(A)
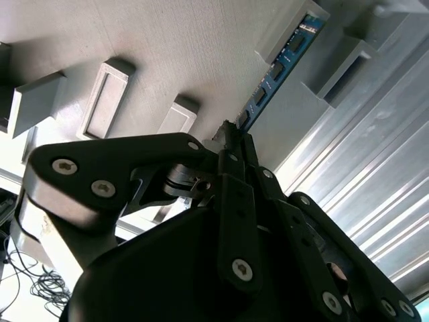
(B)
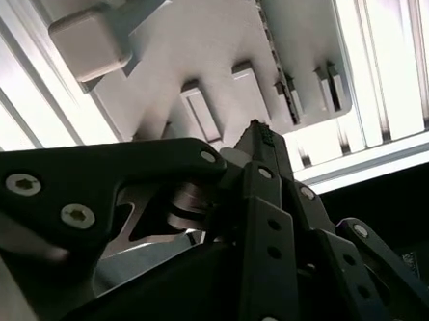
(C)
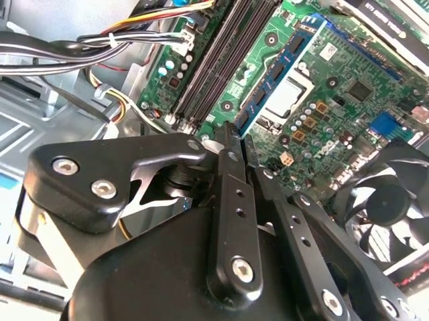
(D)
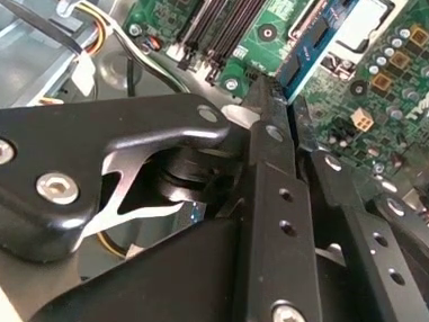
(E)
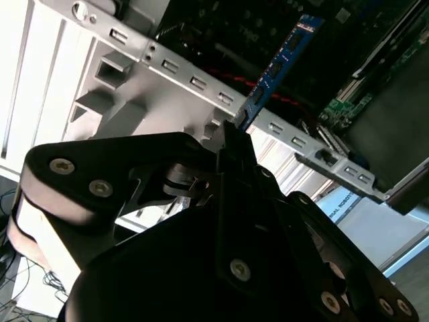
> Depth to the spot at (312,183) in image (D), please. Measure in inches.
4.7
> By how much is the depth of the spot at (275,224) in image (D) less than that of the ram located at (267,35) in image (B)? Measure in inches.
8.6
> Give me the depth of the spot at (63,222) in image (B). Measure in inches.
3.0
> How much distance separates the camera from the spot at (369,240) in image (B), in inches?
4.4
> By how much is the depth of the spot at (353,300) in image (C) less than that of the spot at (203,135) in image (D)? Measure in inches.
0.9
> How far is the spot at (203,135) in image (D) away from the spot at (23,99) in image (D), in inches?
4.3
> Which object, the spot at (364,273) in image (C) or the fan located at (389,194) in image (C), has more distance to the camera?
fan located at (389,194) in image (C)
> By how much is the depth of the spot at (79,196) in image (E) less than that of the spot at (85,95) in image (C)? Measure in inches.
7.4
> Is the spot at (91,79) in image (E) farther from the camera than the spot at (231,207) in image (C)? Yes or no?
Yes.
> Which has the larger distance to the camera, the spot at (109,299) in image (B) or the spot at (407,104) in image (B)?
spot at (407,104) in image (B)
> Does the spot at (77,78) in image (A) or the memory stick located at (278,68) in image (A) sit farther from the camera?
spot at (77,78) in image (A)
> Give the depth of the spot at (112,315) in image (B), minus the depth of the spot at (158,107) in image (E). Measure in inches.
-11.9
